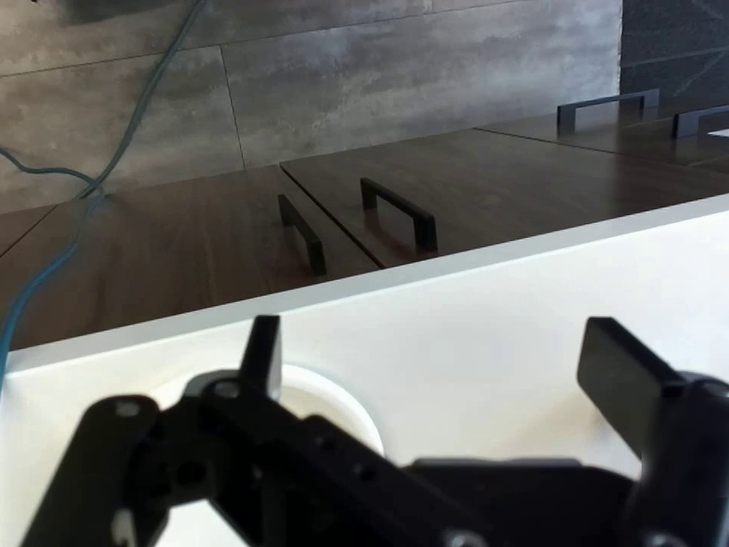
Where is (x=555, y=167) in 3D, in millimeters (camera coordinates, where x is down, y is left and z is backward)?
(-143, -256, -774)

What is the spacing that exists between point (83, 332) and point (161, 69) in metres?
0.83

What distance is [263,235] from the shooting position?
24.87 inches

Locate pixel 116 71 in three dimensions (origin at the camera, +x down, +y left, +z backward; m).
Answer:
(-0.401, 0.492, -1.074)

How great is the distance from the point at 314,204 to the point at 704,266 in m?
0.44

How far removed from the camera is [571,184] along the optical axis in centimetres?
67.5

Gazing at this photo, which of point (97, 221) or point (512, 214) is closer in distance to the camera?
point (512, 214)

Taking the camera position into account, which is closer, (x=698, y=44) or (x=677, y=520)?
(x=677, y=520)

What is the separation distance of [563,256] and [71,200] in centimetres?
102.7

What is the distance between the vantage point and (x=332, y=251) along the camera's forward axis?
0.54 meters

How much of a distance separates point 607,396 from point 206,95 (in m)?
1.13

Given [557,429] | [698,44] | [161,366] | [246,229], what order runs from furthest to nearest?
[698,44] → [246,229] → [557,429] → [161,366]

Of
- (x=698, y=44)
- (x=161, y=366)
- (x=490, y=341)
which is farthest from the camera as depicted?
(x=698, y=44)

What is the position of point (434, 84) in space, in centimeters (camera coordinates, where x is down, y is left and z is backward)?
(-42.0, -15.4, -125.7)

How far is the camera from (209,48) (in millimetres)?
1108

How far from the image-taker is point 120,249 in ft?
2.19

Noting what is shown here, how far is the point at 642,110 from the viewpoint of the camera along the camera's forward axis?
1114 millimetres

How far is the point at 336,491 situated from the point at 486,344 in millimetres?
388

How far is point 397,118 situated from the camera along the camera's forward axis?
4.124 ft

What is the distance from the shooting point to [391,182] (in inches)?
32.14

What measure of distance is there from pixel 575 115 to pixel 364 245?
2.428 ft

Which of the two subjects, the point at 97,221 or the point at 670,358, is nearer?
the point at 670,358

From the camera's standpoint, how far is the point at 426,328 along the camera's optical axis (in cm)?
43.4
